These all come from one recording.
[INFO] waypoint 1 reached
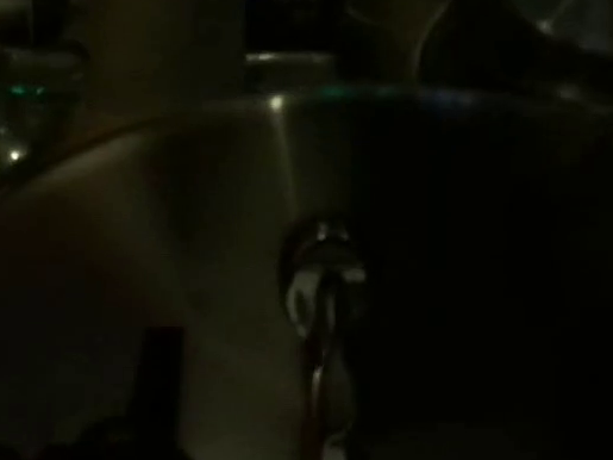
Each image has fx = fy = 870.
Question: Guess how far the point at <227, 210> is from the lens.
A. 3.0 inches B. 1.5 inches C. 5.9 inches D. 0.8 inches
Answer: C

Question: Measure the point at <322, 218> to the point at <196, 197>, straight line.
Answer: 0.9 inches

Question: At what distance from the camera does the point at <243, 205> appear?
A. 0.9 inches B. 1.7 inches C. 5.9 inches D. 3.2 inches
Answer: C

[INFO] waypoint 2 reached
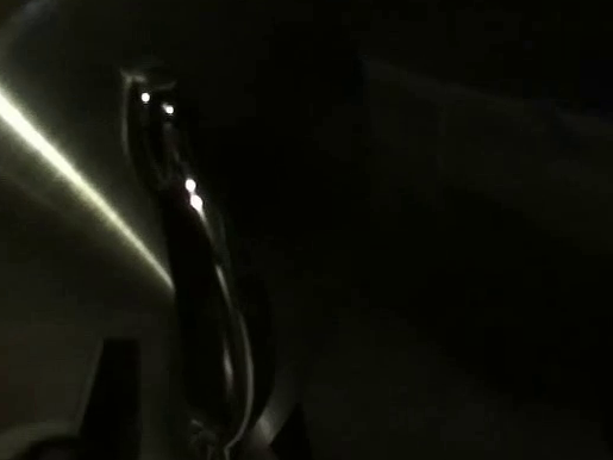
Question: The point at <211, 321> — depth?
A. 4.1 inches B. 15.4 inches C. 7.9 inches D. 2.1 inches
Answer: C

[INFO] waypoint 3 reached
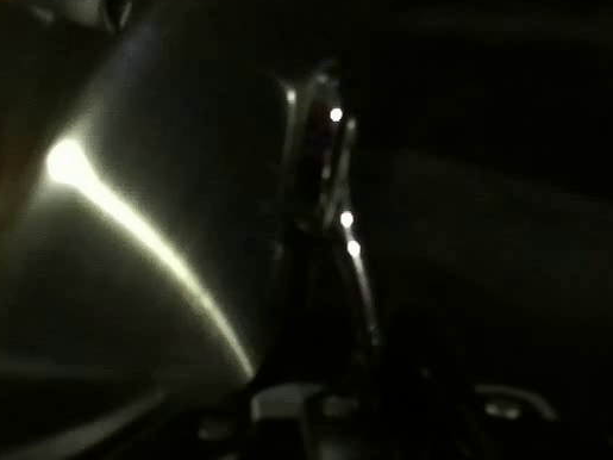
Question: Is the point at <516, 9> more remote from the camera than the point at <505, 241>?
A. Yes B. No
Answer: A

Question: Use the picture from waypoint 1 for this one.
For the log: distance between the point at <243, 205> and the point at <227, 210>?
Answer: 0.1 inches

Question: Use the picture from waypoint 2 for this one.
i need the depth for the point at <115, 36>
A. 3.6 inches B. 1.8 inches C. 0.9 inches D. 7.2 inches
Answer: D

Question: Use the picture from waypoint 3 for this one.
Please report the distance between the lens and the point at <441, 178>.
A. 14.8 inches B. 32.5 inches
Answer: A

